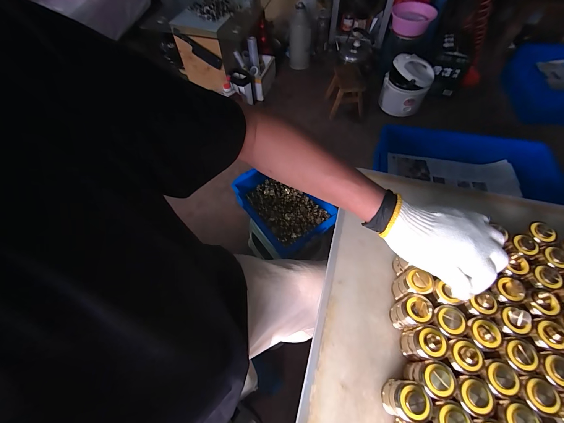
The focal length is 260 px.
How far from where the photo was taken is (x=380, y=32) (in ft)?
6.618

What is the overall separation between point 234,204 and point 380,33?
5.842 ft

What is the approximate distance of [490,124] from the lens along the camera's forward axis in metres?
1.731

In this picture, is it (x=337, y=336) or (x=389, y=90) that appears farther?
(x=389, y=90)

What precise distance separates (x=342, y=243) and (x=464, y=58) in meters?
1.808

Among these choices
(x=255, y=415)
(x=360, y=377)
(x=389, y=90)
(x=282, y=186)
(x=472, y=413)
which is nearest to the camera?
(x=472, y=413)

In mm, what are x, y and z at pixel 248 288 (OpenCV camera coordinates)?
(-71, 161, 551)

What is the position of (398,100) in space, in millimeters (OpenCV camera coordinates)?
(730, -696, 1645)

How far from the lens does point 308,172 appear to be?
1.158ft

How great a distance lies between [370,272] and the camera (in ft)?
1.409

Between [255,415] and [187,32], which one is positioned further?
[187,32]

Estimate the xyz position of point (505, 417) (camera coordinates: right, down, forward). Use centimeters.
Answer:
(24.6, 22.7, 28.9)

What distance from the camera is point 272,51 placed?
81.45 inches

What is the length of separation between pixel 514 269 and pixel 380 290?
7.21 inches

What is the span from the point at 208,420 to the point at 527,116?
2206 millimetres

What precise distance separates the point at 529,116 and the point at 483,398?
1.996 metres

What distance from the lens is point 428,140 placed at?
0.883 m

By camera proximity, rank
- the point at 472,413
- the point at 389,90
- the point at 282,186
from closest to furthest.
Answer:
the point at 472,413, the point at 282,186, the point at 389,90

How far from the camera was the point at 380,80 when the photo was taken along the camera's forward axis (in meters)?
1.876

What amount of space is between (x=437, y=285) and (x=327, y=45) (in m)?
2.255

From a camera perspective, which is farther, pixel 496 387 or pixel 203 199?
pixel 203 199

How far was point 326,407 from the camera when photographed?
1.127 feet

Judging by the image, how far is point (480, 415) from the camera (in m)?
0.287
